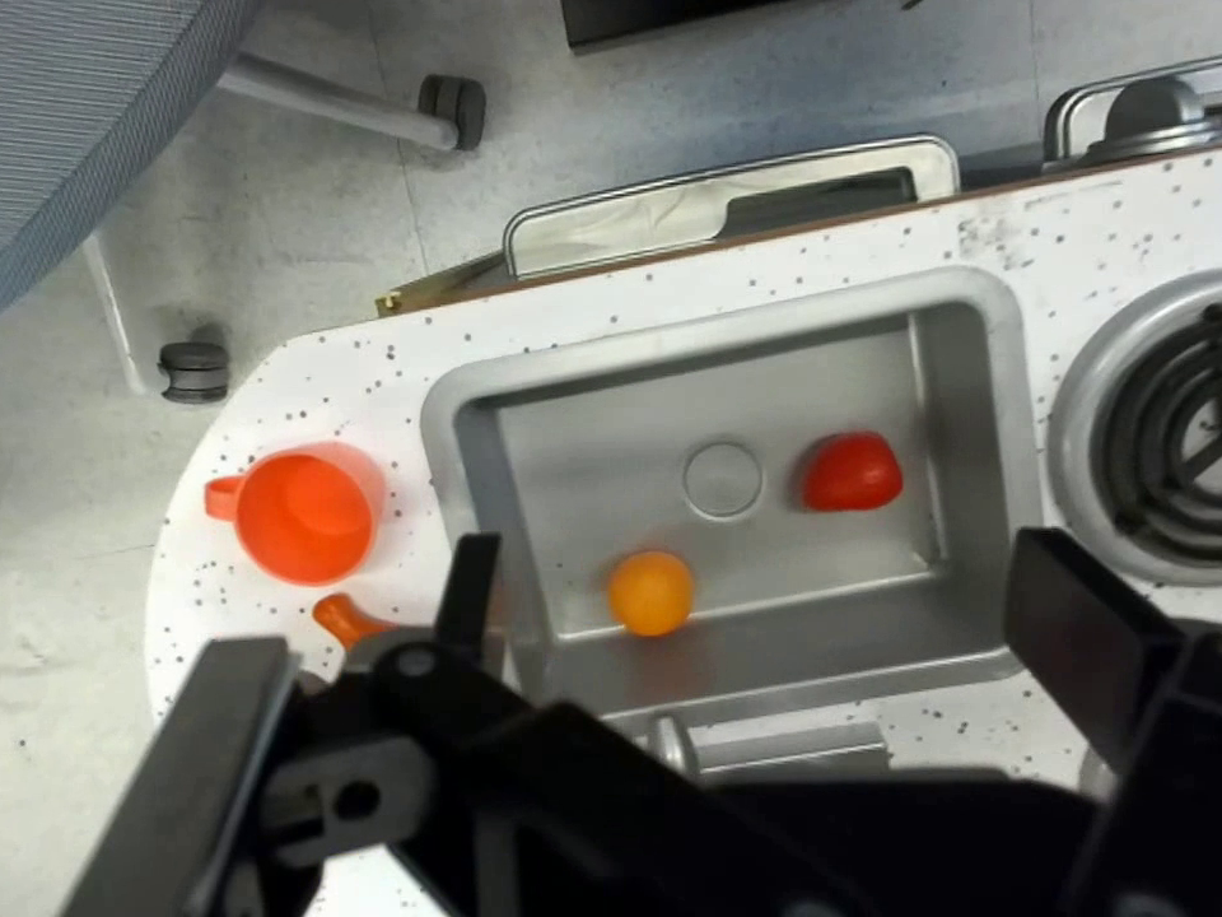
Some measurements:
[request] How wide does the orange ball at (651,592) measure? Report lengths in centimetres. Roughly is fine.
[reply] 4 cm
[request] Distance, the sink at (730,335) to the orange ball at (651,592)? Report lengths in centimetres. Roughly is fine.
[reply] 14 cm
